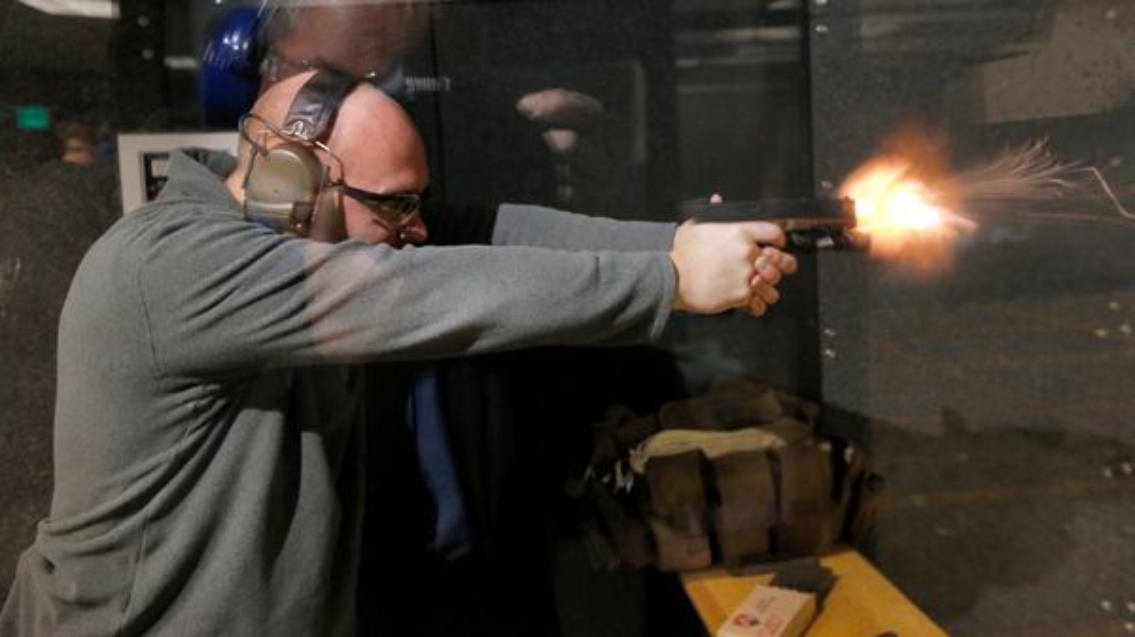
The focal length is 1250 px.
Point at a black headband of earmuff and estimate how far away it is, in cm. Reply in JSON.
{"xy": [318, 104], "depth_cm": 130.7}
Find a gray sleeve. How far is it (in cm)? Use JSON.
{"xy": [384, 301], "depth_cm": 125.7}
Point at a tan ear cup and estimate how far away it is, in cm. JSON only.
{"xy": [284, 188], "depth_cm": 130.0}
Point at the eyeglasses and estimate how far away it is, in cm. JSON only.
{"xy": [384, 203], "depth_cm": 134.4}
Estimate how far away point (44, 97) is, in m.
1.372
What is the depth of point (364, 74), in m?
1.342
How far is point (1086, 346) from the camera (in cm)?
183.3
